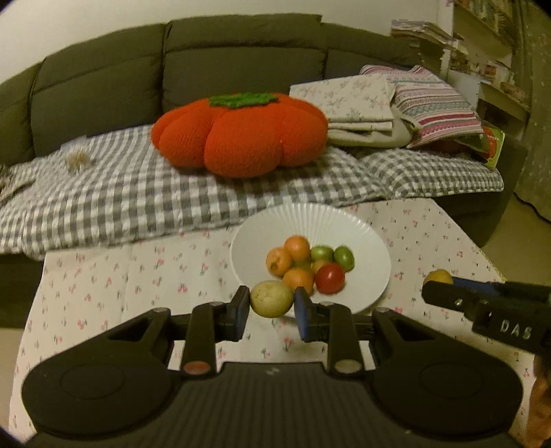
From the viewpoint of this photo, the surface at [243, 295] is 13.8 cm away.
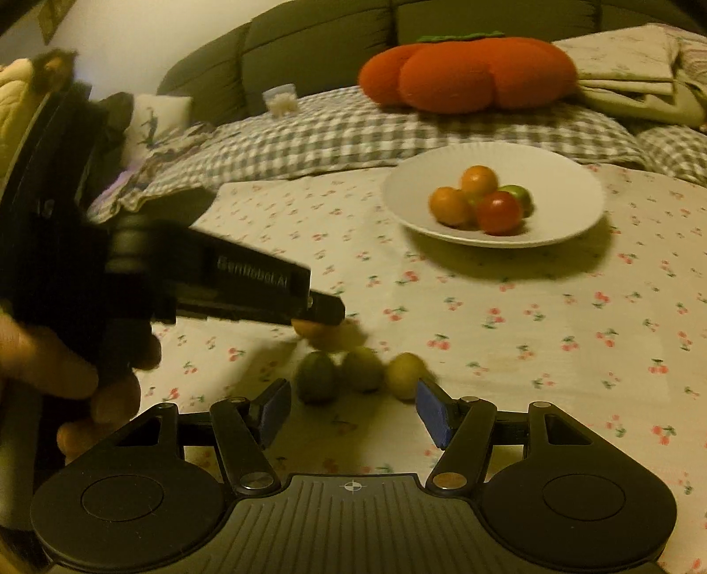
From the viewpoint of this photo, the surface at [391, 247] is 28.8 cm away.
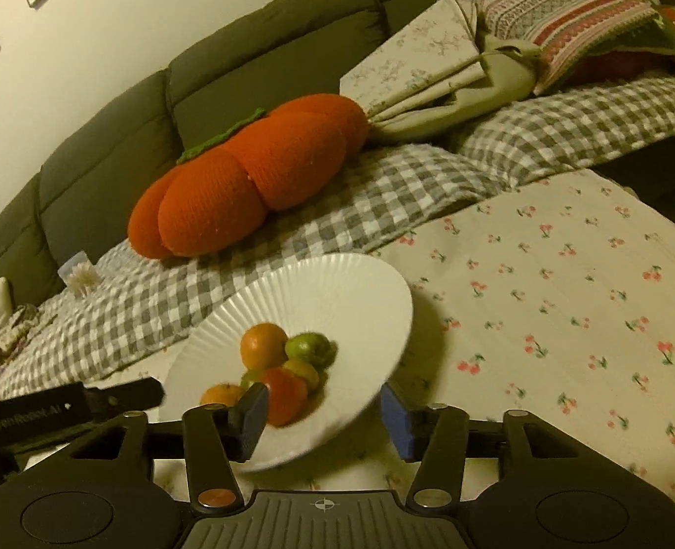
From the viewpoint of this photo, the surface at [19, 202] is 92.4 cm away.
